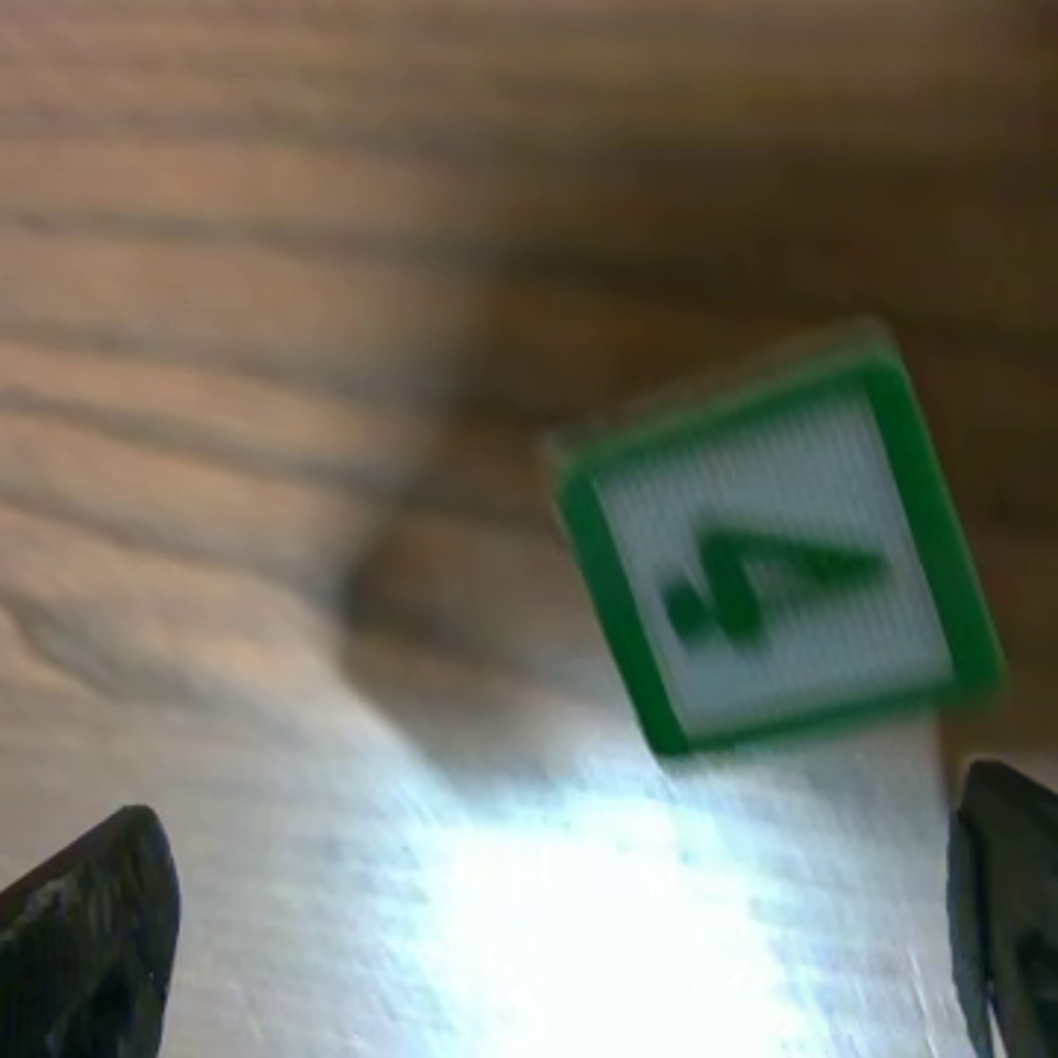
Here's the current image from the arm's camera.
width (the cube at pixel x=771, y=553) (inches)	1.2
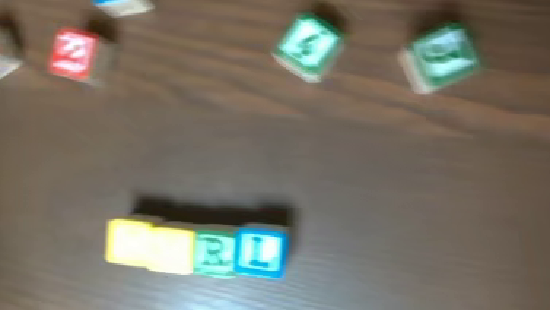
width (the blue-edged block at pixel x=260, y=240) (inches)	1.3
